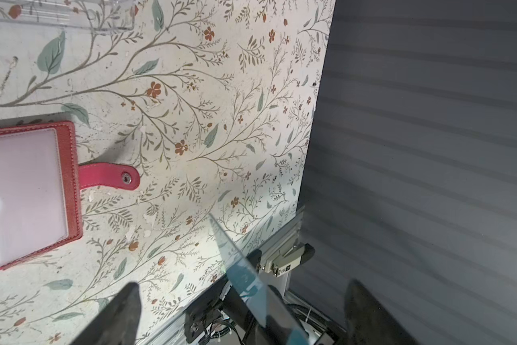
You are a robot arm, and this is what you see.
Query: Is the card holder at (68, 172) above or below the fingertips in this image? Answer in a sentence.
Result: In the image, the card holder at (68, 172) is above the fingertips.
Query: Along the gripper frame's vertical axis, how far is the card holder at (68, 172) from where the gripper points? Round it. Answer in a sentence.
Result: The up/down offset of the card holder at (68, 172) from the tool axis, in the tool frame, is 3 cm down.
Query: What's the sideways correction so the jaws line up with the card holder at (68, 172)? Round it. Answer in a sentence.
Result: Relative to the jaws, the side-to-side position of the card holder at (68, 172) is 14 cm to the left.
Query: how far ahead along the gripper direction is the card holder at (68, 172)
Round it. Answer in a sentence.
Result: To be level with the card holder at (68, 172), the gripper must still advance 13 cm.
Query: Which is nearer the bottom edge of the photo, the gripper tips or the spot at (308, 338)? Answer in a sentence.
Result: The spot at (308, 338) is closer to the bottom edge than the gripper tips.
